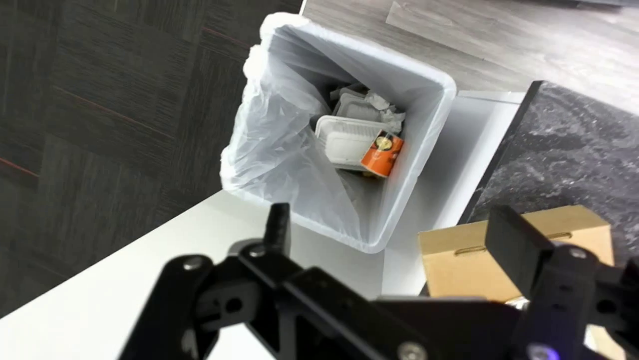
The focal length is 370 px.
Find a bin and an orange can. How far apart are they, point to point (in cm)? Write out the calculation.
Bin: pixel (307, 59), depth ≈ 82.6 cm
Orange can: pixel (378, 161), depth ≈ 100.4 cm
Offset in the image plane ≈ 29.0 cm
Depth offset = 100.4 - 82.6 = 17.8 cm
Distance = √(offset in the image plane² + depth offset²) = √(29.0² + 17.8²) = 34.0 cm
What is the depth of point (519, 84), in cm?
129.1
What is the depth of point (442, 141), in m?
1.167
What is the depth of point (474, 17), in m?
1.272
